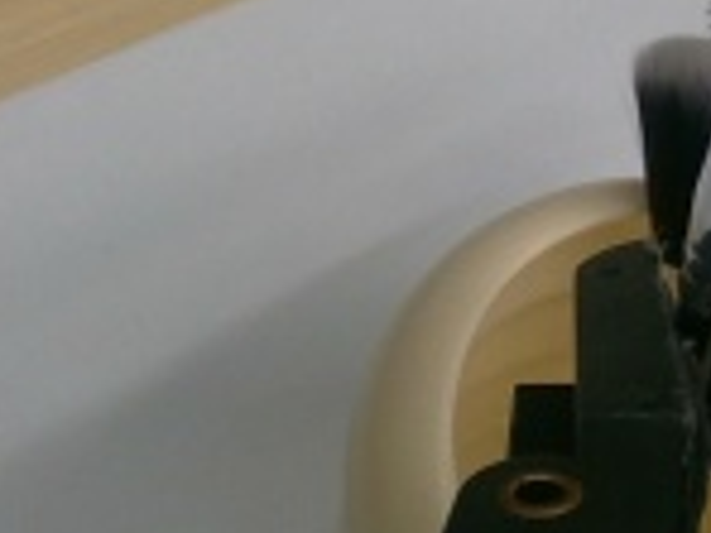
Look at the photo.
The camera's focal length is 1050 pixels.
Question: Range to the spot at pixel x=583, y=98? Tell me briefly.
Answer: 11.7 in, roughly.

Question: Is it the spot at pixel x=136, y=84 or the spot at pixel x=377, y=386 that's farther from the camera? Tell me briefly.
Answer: The spot at pixel x=136, y=84 is more distant.

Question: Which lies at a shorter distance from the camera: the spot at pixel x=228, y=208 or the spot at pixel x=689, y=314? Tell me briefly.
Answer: The spot at pixel x=689, y=314 is closer to the camera.

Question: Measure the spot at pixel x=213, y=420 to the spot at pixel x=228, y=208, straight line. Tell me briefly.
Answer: Best guess: 2.2 in.

